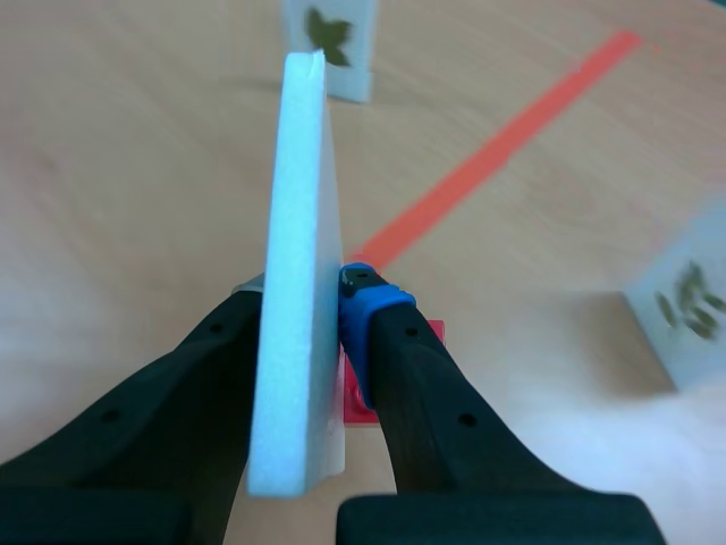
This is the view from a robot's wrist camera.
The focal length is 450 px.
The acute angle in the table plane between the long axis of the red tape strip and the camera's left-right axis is 44 deg.
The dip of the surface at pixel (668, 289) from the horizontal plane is 87 deg.
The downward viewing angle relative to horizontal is 61 deg.
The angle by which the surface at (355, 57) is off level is 86 deg.
